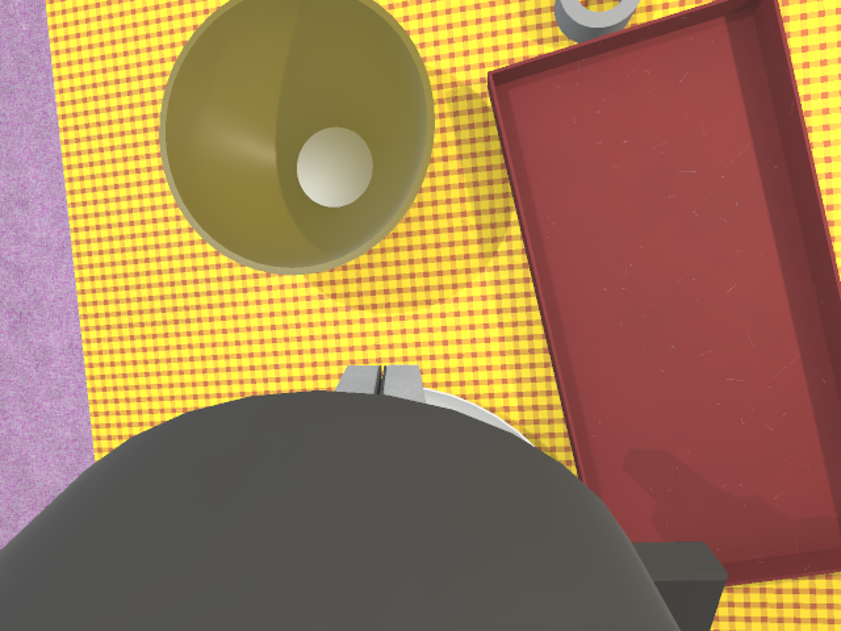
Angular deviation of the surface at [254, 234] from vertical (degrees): 31
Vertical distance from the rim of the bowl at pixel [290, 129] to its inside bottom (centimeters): 7.3
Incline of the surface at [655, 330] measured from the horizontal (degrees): 0
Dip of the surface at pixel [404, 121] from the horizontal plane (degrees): 56
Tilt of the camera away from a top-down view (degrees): 8
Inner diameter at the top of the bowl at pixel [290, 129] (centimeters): 15.4
